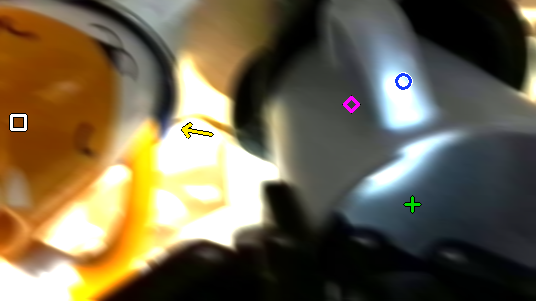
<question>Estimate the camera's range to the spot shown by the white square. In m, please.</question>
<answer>0.150 m</answer>
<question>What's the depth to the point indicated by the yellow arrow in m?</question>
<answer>0.344 m</answer>
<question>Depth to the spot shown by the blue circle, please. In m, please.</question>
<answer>0.133 m</answer>
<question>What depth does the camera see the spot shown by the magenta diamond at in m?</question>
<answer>0.152 m</answer>
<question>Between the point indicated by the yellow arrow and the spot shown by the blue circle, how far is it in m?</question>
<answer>0.228 m</answer>
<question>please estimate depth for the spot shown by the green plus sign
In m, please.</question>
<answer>0.214 m</answer>
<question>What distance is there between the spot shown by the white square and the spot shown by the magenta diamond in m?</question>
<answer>0.097 m</answer>
